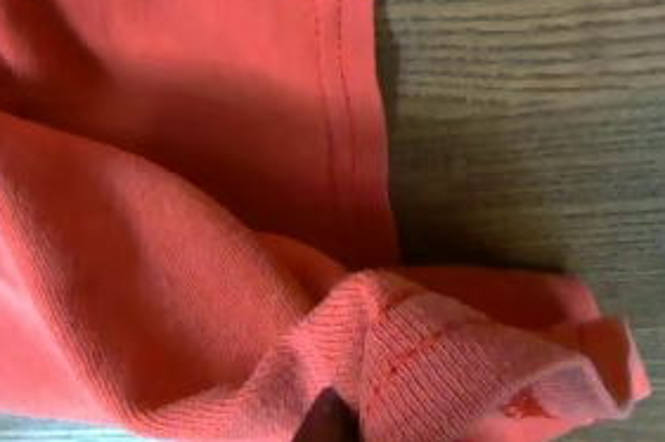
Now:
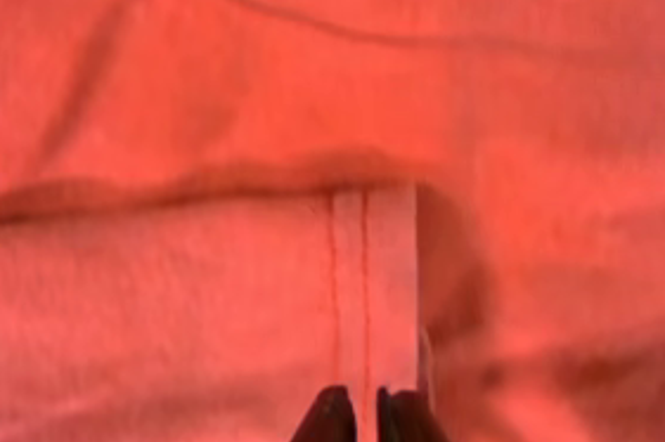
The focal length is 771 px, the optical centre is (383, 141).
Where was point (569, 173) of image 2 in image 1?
out of view
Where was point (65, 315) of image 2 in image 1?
out of view
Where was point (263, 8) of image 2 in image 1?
out of view
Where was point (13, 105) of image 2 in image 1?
out of view
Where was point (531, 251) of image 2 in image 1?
out of view
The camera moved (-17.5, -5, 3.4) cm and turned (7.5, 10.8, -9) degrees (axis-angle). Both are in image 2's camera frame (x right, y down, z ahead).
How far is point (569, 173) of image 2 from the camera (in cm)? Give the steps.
In image 1: out of view, so can't triangulate
Depth by eye ≈ 14.5 cm
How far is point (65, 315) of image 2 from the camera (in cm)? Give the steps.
In image 1: out of view, so can't triangulate
Depth by eye ≈ 14.8 cm
